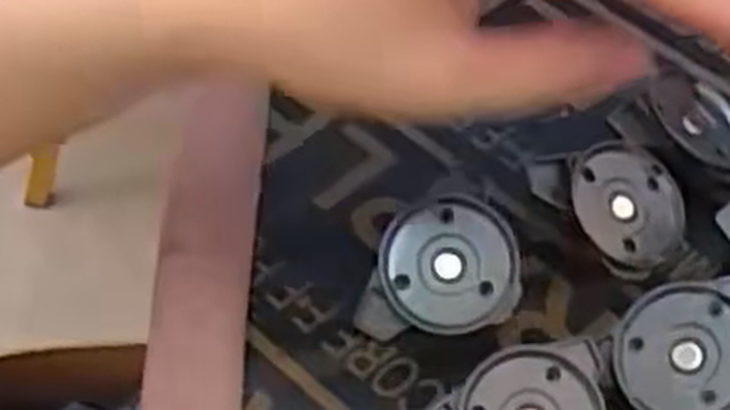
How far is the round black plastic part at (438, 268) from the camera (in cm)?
37.0
